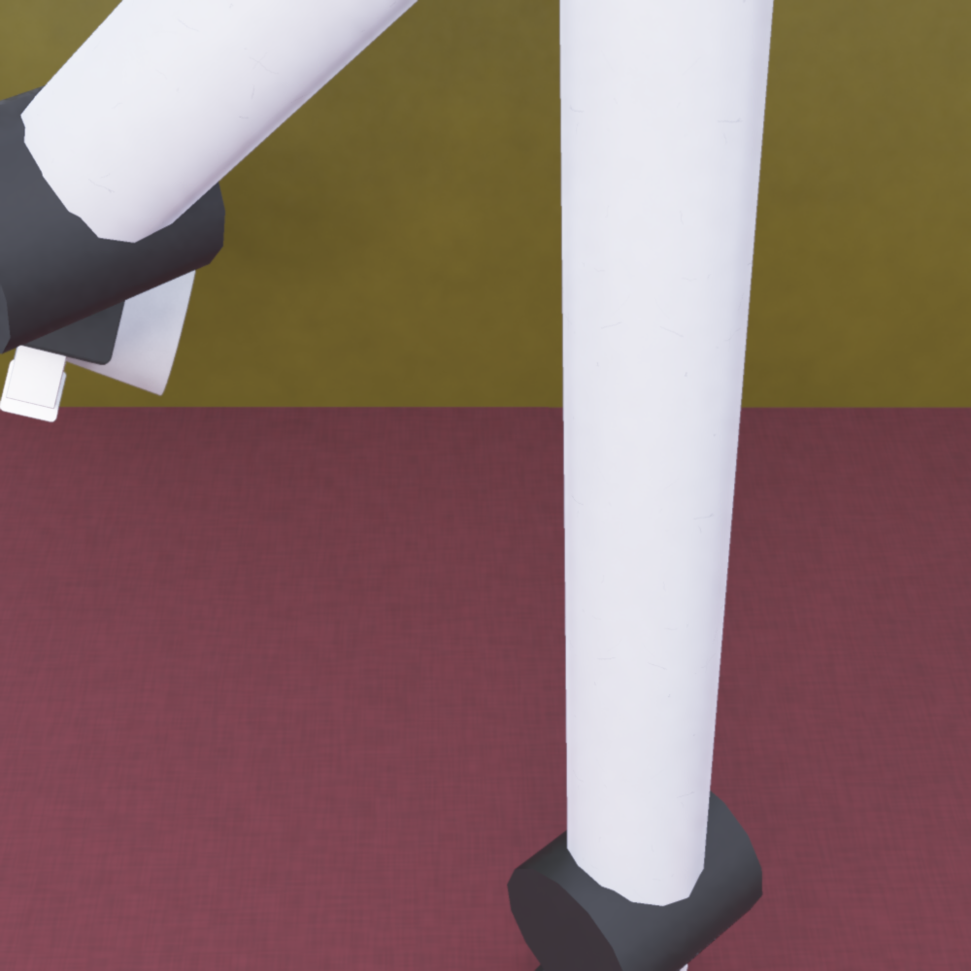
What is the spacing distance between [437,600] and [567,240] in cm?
47.5

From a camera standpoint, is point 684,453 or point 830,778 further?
point 830,778

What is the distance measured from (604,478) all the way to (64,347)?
0.254 meters

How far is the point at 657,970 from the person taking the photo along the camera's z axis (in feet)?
1.693

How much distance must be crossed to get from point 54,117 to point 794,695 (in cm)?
52.4

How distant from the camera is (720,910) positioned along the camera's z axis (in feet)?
1.739

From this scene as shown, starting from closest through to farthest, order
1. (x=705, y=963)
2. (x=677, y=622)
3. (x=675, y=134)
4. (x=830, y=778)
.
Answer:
1. (x=675, y=134)
2. (x=677, y=622)
3. (x=705, y=963)
4. (x=830, y=778)

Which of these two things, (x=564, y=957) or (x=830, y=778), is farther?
(x=830, y=778)

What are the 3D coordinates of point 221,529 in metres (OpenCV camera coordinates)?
(-0.150, 0.025, 0.866)

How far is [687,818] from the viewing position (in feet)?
1.615

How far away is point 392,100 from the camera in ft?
2.641

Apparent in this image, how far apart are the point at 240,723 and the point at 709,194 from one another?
1.605 feet

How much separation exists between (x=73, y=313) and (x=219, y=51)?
95 millimetres

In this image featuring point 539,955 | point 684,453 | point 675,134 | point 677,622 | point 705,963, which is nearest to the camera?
point 675,134

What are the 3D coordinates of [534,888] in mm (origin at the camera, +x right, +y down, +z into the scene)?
(17, 140, 530)

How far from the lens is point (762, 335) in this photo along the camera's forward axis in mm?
919

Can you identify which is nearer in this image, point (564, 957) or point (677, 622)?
point (677, 622)

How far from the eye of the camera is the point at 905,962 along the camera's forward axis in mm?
678

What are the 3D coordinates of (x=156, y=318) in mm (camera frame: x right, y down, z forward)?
(-150, -77, 698)

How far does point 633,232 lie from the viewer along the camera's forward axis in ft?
1.163

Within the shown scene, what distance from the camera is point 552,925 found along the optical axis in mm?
532

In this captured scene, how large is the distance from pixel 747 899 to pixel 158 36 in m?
0.354

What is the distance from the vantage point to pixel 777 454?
92.5cm
